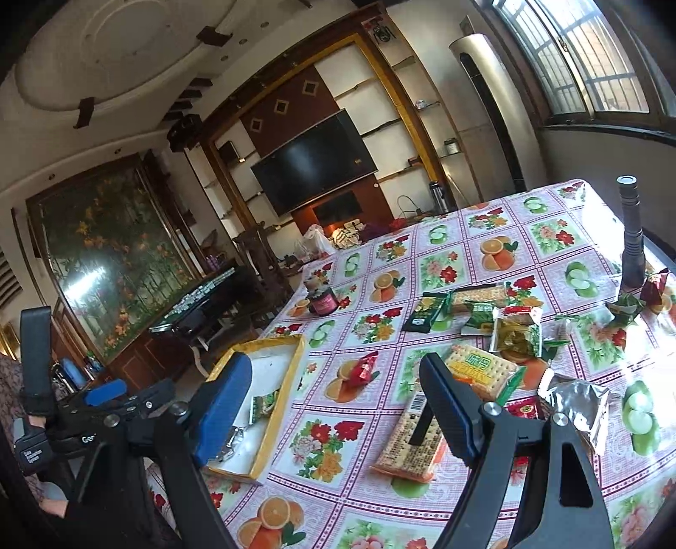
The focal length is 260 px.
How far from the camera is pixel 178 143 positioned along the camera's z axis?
8.802 feet

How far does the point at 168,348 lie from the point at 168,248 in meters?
1.34

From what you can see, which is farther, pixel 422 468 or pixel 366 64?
pixel 366 64

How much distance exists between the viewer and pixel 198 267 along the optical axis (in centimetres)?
332.1

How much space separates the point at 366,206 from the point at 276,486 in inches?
102.69

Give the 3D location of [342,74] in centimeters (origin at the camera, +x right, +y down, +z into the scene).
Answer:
(5.2, -196.0, 201.4)

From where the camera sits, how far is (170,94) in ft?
6.82

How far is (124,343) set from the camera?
2.12m

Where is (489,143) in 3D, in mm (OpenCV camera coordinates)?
(1307, -1148, 1776)

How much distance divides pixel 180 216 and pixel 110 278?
140.5cm

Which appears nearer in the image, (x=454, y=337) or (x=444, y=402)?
(x=444, y=402)

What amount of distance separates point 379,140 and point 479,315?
236.1 cm

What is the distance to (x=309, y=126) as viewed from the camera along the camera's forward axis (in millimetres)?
2374

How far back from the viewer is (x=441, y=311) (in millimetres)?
402

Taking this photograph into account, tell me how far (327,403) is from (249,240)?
1.58 metres

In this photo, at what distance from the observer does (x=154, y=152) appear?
9.725 feet

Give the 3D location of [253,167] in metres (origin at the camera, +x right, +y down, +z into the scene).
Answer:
(-0.948, -1.214, 2.678)

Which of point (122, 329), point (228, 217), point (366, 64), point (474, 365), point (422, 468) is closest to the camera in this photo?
point (422, 468)

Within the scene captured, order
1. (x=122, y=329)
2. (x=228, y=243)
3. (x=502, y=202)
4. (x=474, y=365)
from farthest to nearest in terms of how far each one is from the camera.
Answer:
(x=228, y=243) > (x=122, y=329) > (x=502, y=202) > (x=474, y=365)

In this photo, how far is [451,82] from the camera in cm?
163.3

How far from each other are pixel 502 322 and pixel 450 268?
0.21 m

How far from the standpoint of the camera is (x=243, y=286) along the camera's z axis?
2.02m

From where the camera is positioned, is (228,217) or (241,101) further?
(228,217)
